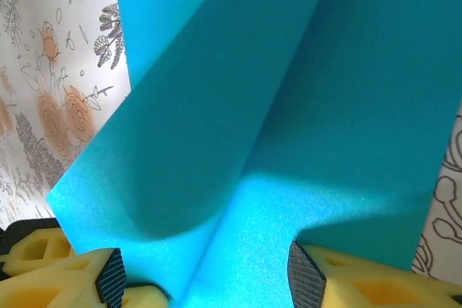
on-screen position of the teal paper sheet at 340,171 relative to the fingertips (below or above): above
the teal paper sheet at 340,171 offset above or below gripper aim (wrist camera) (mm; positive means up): 33
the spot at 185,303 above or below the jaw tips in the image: below
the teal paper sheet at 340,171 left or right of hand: right
